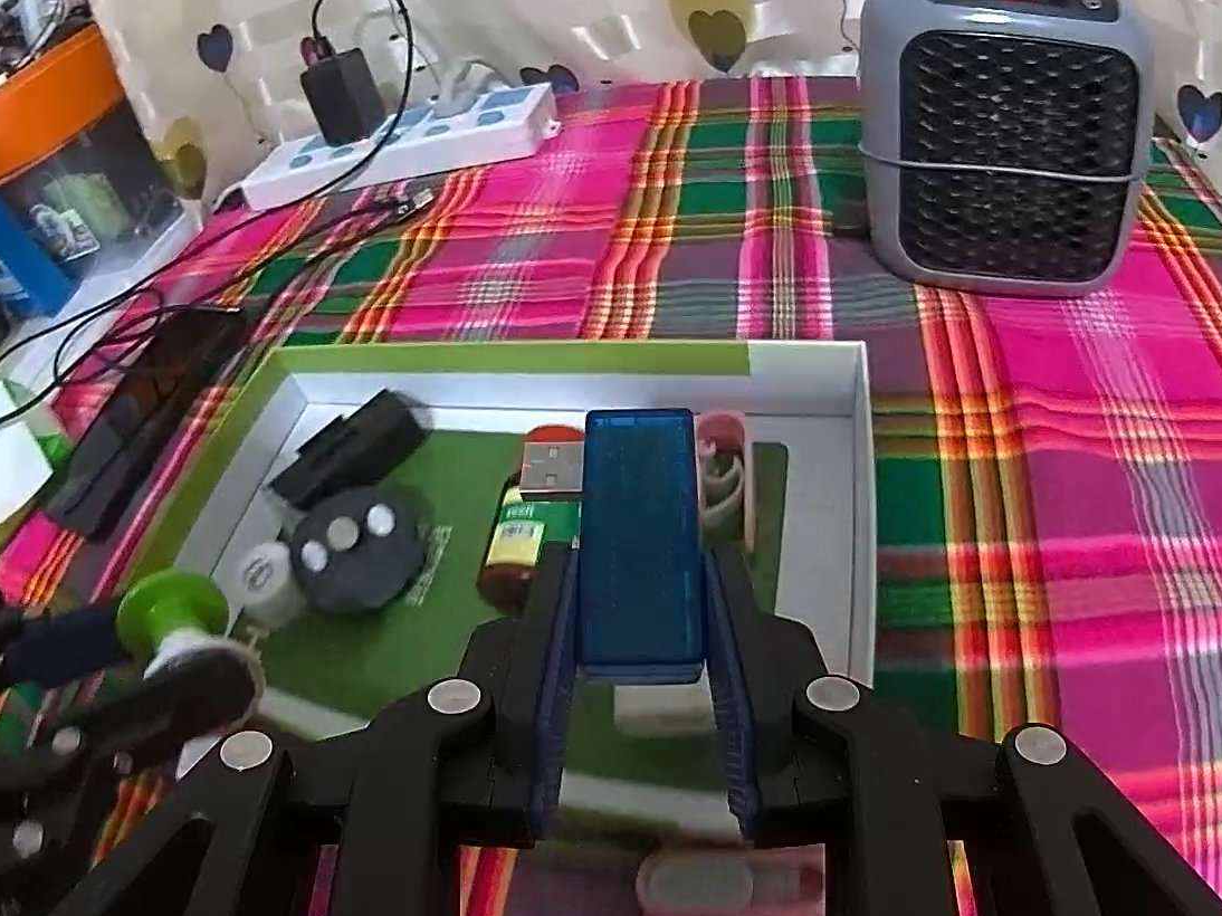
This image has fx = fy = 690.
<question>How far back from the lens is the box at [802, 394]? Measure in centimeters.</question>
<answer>22.6</answer>
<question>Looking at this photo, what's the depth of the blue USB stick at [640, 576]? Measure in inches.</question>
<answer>4.6</answer>
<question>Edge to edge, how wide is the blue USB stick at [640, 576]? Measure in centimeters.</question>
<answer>2.1</answer>
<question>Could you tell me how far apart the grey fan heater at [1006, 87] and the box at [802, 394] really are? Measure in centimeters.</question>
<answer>13.2</answer>
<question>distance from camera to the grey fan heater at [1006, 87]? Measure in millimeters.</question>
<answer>195</answer>
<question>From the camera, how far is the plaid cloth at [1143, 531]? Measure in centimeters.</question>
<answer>17.3</answer>
